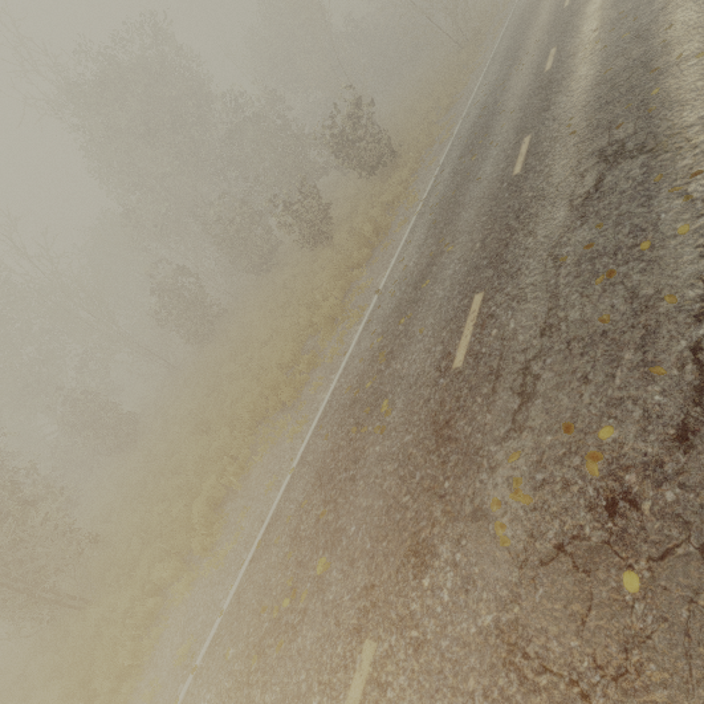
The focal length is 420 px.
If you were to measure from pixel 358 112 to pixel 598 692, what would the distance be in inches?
754

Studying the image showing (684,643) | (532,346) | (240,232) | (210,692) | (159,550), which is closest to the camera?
(684,643)

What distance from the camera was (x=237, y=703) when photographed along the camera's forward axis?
5260 millimetres

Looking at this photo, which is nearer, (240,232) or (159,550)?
(159,550)

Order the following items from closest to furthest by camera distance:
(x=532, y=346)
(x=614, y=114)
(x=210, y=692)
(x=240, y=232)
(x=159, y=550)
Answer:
(x=532, y=346), (x=210, y=692), (x=614, y=114), (x=159, y=550), (x=240, y=232)

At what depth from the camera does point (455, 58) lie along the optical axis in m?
23.4

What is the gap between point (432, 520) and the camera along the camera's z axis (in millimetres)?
4681

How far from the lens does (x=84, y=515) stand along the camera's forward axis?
1999 cm

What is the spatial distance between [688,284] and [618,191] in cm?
234

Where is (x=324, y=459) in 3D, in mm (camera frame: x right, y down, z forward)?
(-465, 1851, 7366)

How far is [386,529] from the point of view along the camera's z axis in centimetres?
513

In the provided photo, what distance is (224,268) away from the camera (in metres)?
29.1

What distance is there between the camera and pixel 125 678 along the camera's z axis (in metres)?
8.28

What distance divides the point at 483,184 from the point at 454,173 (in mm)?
2515

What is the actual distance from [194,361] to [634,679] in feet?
77.5

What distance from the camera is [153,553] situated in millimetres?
11273

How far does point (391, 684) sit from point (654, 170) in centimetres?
688

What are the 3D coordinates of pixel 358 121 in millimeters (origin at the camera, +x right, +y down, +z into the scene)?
(316, -9787, 17938)

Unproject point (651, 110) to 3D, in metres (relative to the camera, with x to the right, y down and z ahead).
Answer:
(4.72, -3.80, 6.45)

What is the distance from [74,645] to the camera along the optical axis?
34.1 feet

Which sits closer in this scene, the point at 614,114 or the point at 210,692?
the point at 210,692

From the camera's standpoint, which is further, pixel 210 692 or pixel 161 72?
pixel 161 72
